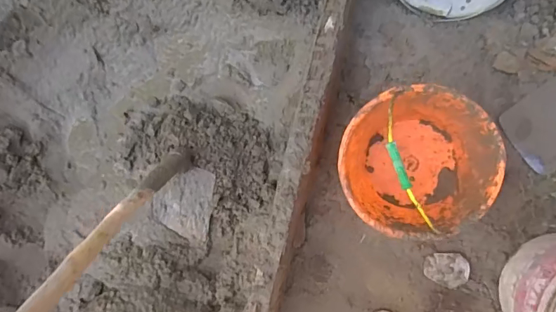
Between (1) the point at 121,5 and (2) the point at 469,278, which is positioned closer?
(2) the point at 469,278

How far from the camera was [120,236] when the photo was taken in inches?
45.15

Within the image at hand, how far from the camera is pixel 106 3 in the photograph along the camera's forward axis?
3.683 feet

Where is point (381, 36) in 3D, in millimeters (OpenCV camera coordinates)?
(250, -288, 1066)

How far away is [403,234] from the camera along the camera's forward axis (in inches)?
32.88

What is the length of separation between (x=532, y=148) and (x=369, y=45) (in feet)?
1.44

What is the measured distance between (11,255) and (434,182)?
3.572ft

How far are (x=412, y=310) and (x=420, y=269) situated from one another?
100 millimetres

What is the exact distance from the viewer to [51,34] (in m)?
1.15

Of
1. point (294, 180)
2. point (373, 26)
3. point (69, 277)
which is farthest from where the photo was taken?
point (373, 26)

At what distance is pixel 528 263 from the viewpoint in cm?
85.9

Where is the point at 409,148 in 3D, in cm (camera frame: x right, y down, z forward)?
(30.8, -1.7, 102.7)

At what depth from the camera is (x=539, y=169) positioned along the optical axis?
3.164ft

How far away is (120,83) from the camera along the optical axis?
118.7cm

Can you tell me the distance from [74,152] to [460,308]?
1059 millimetres

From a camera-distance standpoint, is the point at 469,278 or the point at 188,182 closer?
the point at 469,278

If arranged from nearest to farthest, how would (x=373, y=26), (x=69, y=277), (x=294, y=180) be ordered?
(x=69, y=277)
(x=294, y=180)
(x=373, y=26)

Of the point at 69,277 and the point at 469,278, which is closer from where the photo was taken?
the point at 69,277

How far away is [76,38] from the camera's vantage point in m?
1.16

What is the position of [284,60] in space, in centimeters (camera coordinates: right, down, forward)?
(1.7, -23.5, 109.4)

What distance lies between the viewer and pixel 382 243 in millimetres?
1039

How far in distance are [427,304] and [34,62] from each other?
3.757ft

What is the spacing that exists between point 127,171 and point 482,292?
3.040 ft
